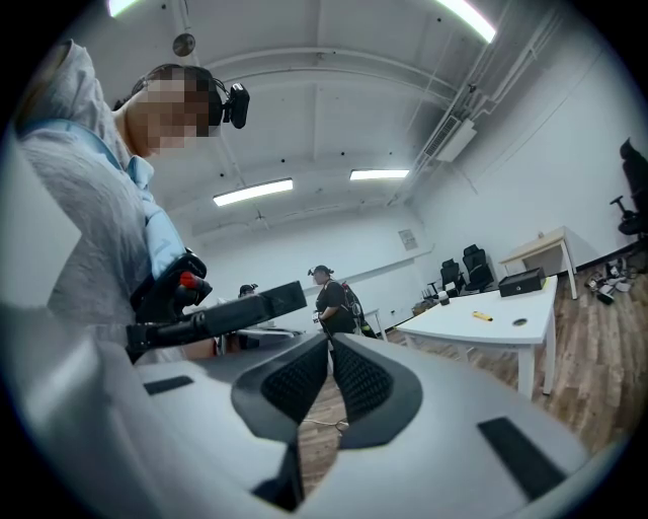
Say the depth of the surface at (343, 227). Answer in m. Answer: Approx. 3.53 meters
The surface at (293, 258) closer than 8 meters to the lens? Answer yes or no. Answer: Yes
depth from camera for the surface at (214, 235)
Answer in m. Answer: Approx. 2.95 meters
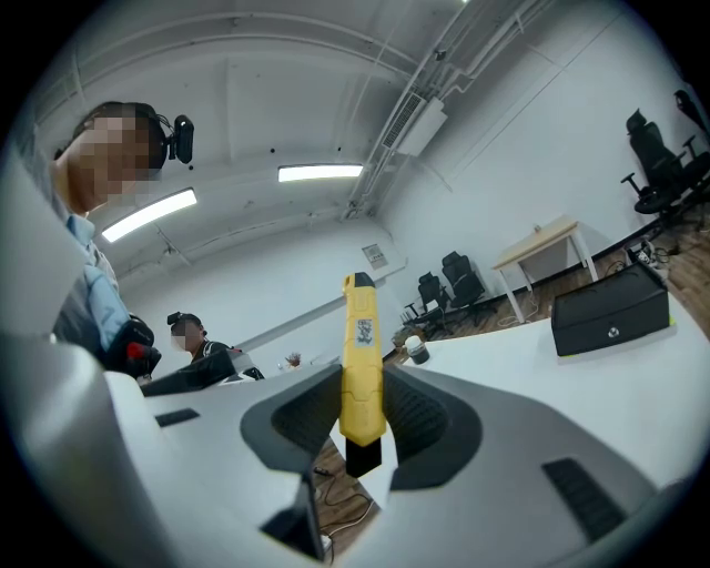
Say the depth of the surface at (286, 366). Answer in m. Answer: Approx. 2.26 meters
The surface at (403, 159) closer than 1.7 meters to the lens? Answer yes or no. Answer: No
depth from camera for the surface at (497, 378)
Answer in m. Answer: Approx. 0.30 meters
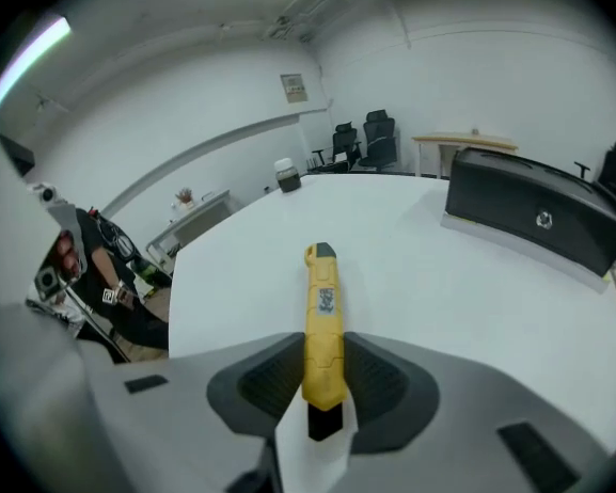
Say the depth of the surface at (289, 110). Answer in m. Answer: Approx. 2.31 meters
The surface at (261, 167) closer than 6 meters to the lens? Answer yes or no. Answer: Yes
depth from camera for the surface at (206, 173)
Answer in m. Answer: Approx. 2.09 meters
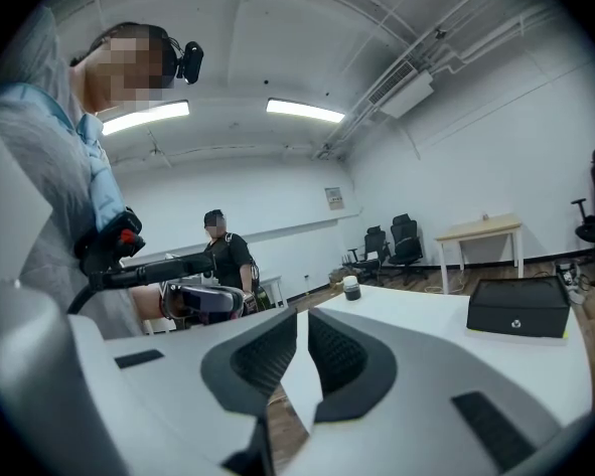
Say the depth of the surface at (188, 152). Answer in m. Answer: Approx. 1.95 meters
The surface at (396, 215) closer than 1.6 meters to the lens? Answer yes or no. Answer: No
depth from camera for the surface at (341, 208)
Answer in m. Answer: Approx. 3.44 meters
